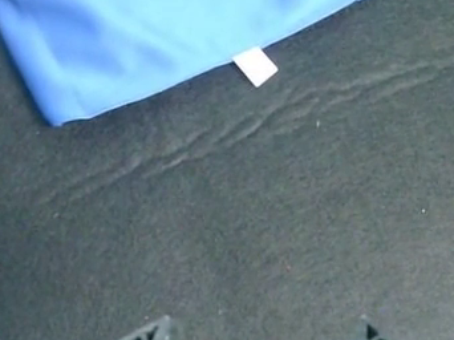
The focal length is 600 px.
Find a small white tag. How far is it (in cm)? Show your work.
Location: (252, 61)
Endpoints: (244, 52), (268, 79)
Size in pixels = √((268 − 244)² + (79 − 52)²) = 36 px
True size ≈ 1.7 cm
Depth = focal length × true size ÷ size in pixels = 600 × 1.7 ÷ 36 = 28.3 cm
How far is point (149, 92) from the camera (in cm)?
27.6
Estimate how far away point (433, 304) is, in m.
0.28
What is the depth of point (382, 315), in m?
0.28
